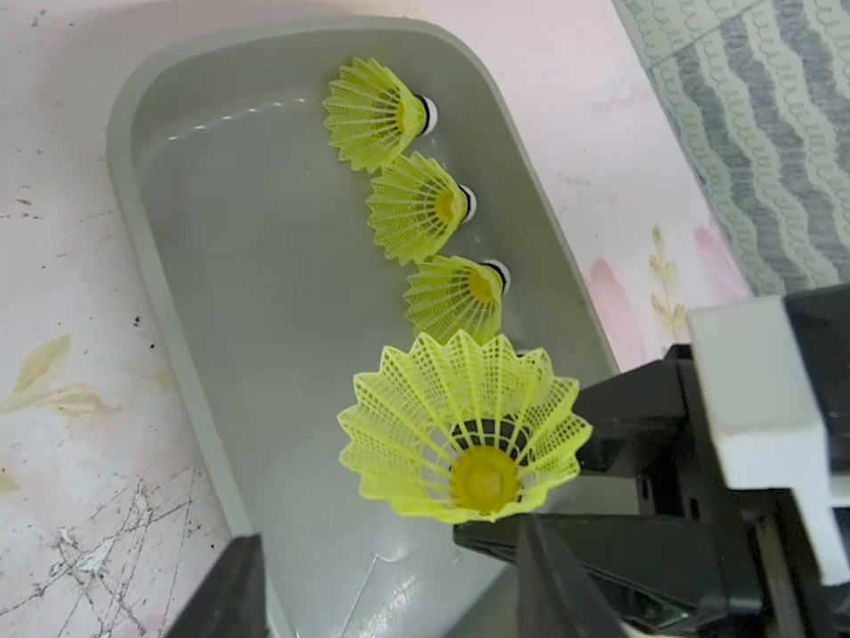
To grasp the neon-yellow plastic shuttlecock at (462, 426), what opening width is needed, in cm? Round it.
7 cm
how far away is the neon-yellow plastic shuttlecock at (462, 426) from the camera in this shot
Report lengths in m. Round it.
0.19 m
